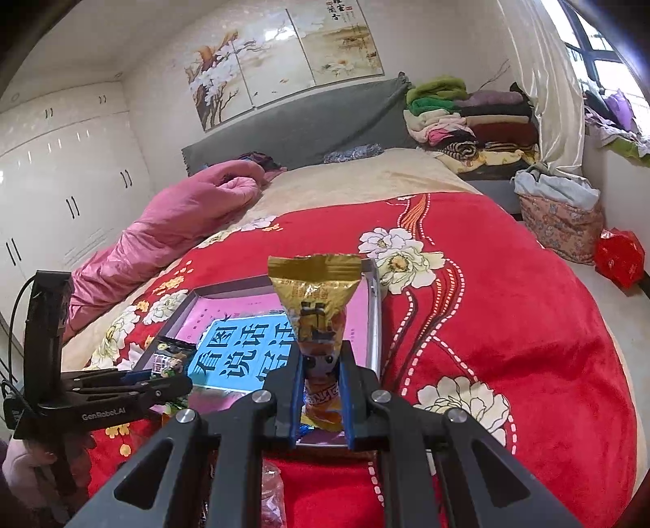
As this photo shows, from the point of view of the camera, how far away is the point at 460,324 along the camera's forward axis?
0.671 feet

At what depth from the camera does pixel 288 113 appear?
1738mm

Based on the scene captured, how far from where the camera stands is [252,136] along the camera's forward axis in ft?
6.101

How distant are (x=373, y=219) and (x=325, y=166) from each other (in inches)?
49.10

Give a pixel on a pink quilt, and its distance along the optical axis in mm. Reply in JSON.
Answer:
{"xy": [171, 219], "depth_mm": 706}

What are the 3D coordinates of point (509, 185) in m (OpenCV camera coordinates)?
(1.073, -0.570, 1.047)

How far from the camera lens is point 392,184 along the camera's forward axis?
2.445 feet

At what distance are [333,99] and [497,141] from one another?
1.294 m

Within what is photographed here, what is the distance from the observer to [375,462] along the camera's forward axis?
13.9 cm

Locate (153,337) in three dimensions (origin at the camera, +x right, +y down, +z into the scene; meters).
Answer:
(-0.269, 0.085, 0.325)

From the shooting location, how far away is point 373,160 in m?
1.314

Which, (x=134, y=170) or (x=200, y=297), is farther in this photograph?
(x=134, y=170)

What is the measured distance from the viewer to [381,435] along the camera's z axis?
62mm

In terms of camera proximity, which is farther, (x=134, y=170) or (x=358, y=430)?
(x=134, y=170)

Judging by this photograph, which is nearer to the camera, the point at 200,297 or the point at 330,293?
the point at 330,293

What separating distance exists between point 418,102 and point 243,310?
169.9 cm

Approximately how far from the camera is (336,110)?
1.644 metres

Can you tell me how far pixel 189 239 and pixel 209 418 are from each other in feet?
2.900

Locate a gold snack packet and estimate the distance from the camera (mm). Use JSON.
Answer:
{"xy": [319, 301], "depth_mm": 88}
